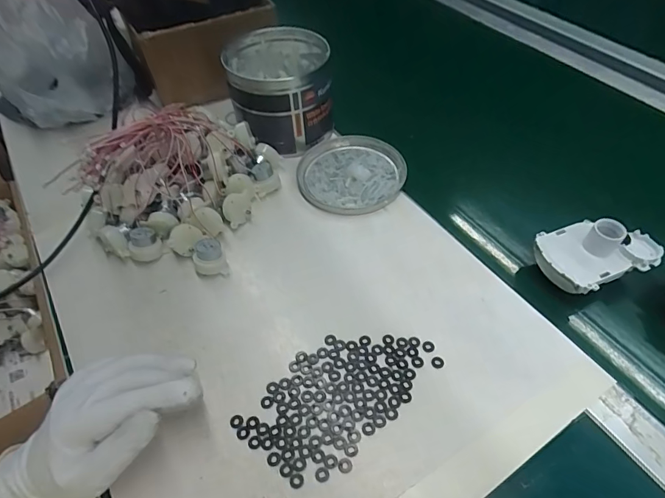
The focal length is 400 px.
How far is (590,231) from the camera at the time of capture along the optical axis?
0.383 meters

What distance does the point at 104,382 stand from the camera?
0.944ft

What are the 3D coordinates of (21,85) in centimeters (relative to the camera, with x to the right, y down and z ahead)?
(-38.3, -19.9, 52.2)

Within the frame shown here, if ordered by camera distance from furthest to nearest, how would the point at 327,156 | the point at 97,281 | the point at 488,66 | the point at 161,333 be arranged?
the point at 488,66, the point at 327,156, the point at 97,281, the point at 161,333

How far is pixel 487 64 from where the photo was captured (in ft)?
2.621

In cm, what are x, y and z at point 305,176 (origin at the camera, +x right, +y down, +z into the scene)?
(-3.3, -8.7, 50.6)

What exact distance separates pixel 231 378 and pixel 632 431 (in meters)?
0.326

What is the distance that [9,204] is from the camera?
65.3cm

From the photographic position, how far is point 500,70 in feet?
2.618

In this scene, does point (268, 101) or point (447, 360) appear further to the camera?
point (268, 101)

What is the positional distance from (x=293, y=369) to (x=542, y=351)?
218mm

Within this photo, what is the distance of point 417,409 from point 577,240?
0.764 ft

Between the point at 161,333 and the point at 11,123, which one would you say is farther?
the point at 11,123

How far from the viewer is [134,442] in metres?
0.256

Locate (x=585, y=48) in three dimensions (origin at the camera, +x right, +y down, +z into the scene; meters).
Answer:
(0.440, -0.345, 0.728)

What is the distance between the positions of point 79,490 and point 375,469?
0.202 meters

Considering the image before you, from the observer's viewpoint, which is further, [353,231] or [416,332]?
[353,231]

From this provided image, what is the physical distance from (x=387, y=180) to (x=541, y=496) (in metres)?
0.352

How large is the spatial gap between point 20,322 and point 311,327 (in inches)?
16.69

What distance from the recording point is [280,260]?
425 mm

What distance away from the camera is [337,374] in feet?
1.113

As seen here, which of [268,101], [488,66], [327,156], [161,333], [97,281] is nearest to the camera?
[161,333]

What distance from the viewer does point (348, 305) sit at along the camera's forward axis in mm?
383
